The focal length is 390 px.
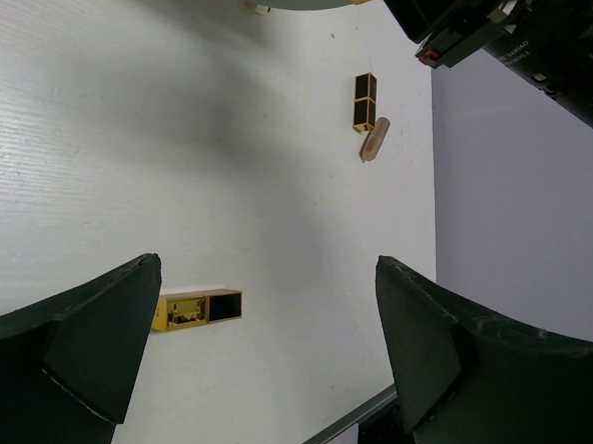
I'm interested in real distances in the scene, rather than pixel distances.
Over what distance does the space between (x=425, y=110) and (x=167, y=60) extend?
59.5 centimetres

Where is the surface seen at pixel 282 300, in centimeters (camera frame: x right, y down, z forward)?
(-1.4, 8.0, 40.1)

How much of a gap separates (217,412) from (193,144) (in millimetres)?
224

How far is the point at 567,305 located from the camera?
70.6cm

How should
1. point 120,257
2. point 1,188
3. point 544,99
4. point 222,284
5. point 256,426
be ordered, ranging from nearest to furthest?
point 1,188 < point 120,257 < point 222,284 < point 256,426 < point 544,99

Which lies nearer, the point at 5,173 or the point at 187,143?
the point at 5,173

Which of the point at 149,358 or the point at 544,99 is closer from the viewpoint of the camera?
the point at 149,358

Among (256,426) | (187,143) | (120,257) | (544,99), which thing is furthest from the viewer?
(544,99)

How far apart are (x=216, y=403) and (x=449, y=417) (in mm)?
283

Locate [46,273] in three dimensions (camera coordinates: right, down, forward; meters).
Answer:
(-0.148, 0.030, 0.224)

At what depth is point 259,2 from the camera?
324 mm

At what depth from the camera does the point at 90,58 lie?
248mm

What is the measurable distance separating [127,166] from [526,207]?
0.726 m

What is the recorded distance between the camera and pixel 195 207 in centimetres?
31.4

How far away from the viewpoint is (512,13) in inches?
7.36

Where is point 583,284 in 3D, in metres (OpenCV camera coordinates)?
(0.495, 0.108, 0.694)

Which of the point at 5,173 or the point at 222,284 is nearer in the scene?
the point at 5,173

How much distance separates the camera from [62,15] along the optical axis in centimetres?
23.4

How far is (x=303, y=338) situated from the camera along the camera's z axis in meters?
0.426

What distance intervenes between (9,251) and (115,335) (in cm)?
14.8

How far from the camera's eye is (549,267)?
2.369ft

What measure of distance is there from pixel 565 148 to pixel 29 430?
0.852m

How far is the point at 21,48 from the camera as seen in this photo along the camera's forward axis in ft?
0.709
